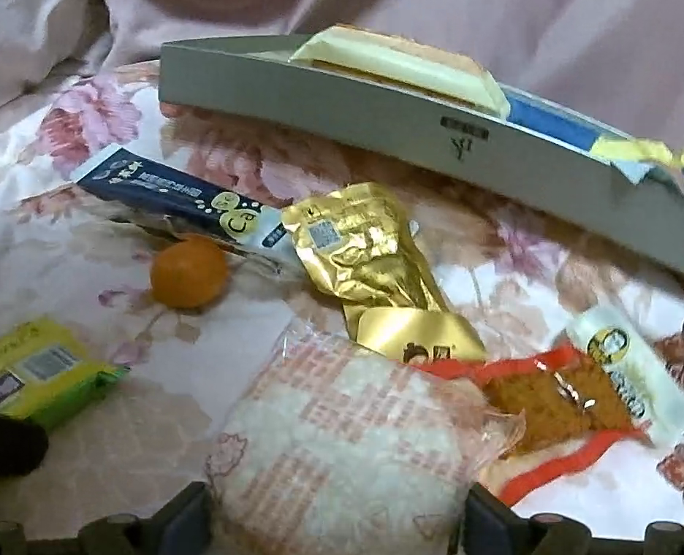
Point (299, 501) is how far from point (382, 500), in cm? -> Straight line: 1.9 cm.
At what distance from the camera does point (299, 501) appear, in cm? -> Estimated at 11.7 cm.
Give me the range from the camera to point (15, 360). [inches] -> 6.8 in from the camera.
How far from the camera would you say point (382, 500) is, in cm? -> About 11.6 cm.
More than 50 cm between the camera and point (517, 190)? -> no
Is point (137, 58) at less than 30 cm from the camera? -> no
